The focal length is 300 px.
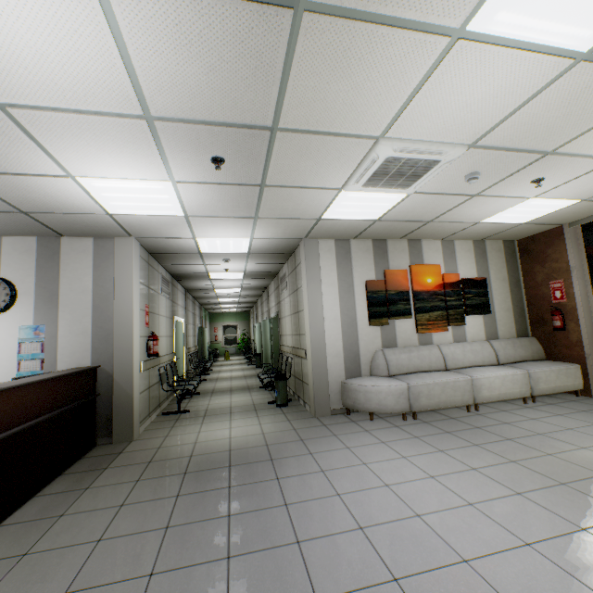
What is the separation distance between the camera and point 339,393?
5457 mm

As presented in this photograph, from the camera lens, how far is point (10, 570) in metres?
2.09

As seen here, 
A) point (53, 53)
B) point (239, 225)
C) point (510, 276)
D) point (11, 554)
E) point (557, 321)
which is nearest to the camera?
point (53, 53)

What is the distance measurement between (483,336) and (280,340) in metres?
5.13

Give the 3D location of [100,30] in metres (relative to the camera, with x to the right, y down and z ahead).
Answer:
(-1.10, -1.50, 1.67)

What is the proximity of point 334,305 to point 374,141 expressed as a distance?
327 centimetres

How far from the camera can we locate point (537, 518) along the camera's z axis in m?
2.28

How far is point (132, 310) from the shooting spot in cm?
487

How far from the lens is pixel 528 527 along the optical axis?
2.19 m

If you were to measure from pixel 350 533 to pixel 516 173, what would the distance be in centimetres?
425

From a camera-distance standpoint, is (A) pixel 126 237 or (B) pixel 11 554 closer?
(B) pixel 11 554

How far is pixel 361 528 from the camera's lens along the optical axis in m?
2.29

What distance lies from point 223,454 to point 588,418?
209 inches

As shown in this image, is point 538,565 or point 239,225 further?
point 239,225

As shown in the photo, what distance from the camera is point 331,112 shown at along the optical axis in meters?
2.41

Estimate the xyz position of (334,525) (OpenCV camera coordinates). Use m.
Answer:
(0.30, 1.81, 2.34)

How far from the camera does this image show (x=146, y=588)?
1.86m

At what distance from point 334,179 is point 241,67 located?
1.75 m

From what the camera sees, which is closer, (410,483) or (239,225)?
(410,483)

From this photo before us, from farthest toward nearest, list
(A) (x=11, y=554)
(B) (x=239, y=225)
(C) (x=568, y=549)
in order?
1. (B) (x=239, y=225)
2. (A) (x=11, y=554)
3. (C) (x=568, y=549)

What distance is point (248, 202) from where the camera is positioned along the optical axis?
3.96m

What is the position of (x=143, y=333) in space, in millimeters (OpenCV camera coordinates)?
(-2806, 670, 5426)

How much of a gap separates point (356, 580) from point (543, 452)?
2.90 metres
